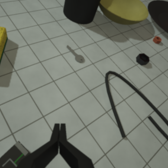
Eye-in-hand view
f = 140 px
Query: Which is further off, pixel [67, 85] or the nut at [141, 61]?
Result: The nut at [141, 61], by depth.
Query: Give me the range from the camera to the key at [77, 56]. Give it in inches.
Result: Roughly 12.1 in.
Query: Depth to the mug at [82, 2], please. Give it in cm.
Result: Close to 33.4 cm.
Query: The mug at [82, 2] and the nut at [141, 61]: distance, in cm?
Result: Looks like 19.2 cm.
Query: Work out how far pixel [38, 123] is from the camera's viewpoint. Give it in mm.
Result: It's roughly 212 mm from the lens.
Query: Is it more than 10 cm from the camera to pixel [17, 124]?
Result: Yes.
